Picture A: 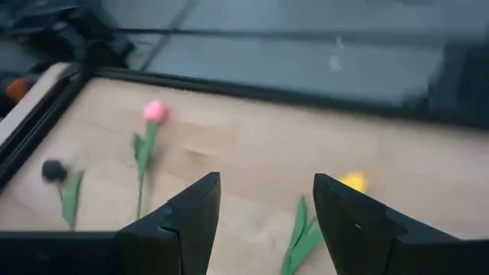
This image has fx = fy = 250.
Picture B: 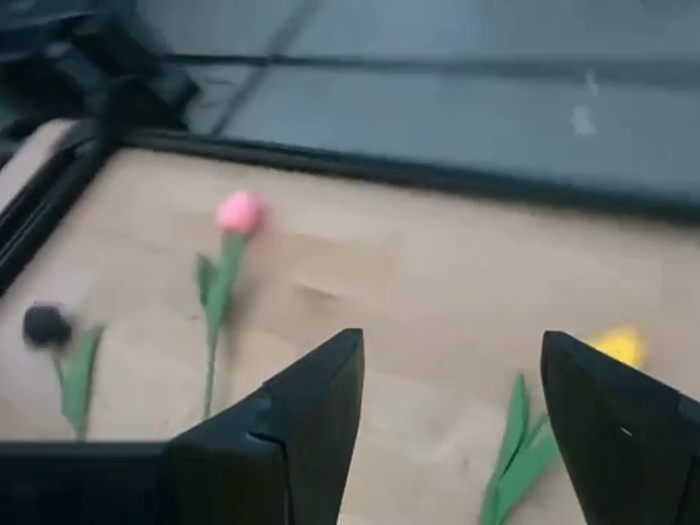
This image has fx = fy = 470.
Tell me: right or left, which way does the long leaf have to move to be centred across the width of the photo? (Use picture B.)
right
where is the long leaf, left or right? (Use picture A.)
left
